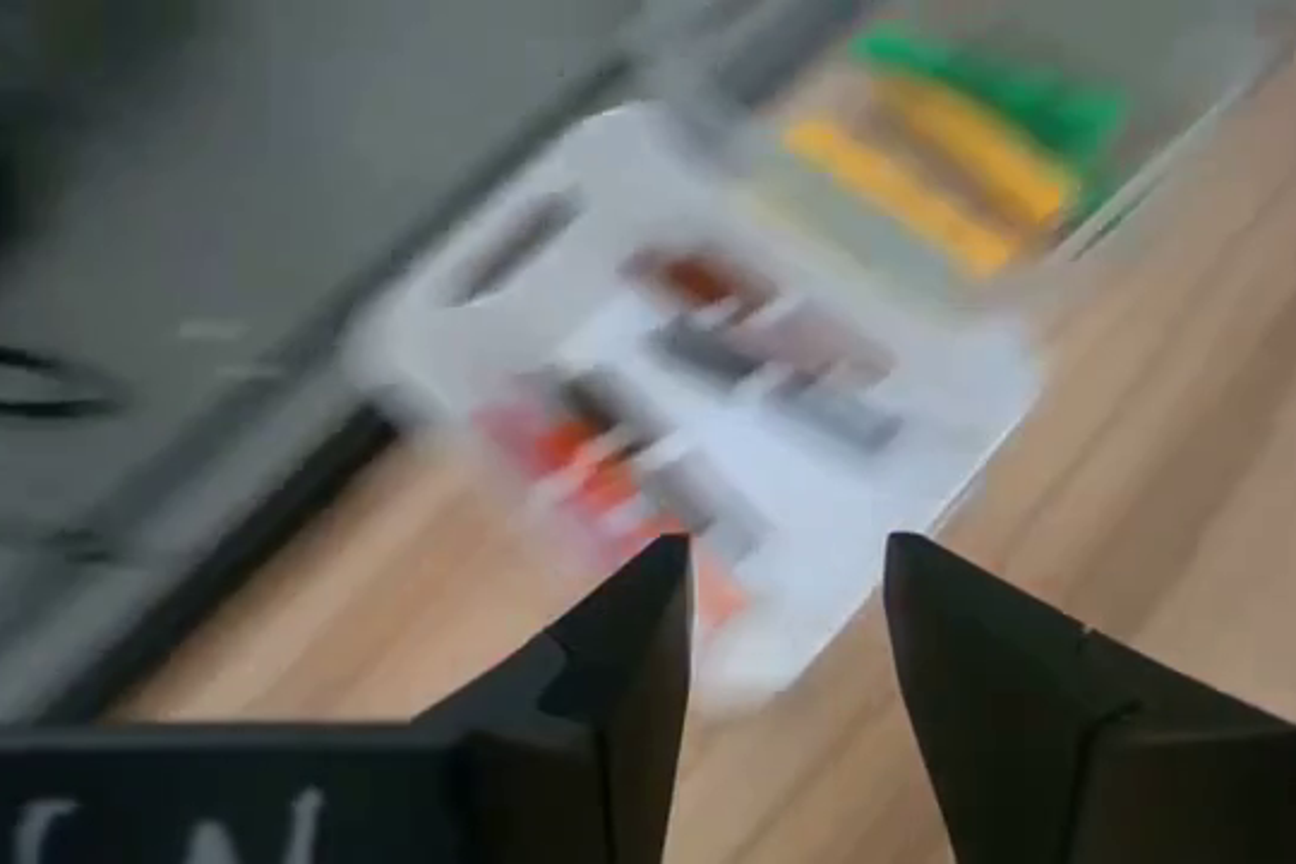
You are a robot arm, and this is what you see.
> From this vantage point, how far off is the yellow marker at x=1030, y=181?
32.5cm
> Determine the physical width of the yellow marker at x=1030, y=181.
2.5cm
